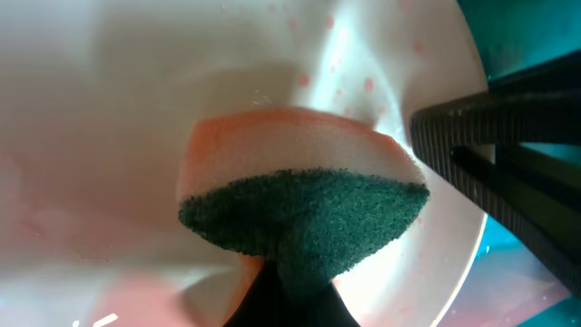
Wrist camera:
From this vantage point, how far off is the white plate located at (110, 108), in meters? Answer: 0.070 meters from the camera.
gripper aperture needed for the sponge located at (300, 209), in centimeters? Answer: Approximately 5.5 centimeters.
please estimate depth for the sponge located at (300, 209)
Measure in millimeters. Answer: 63 millimeters from the camera.
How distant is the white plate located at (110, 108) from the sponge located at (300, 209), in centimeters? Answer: Around 5.1 centimeters.
